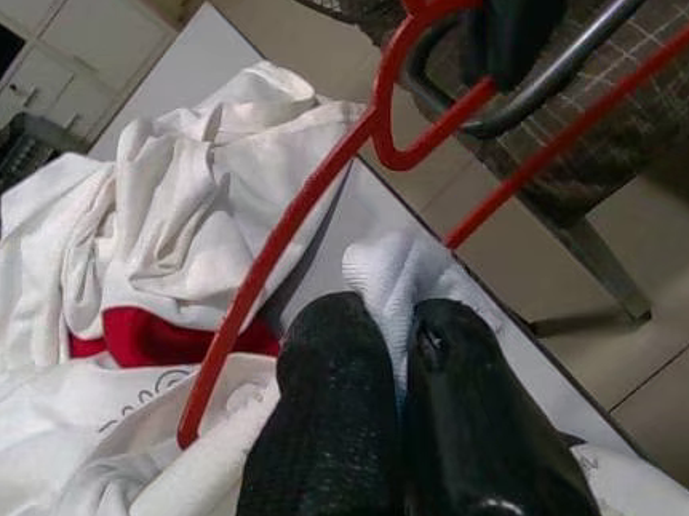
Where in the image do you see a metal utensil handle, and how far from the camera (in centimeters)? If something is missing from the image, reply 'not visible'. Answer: not visible
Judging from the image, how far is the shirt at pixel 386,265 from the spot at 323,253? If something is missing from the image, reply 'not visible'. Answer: 25.6 cm
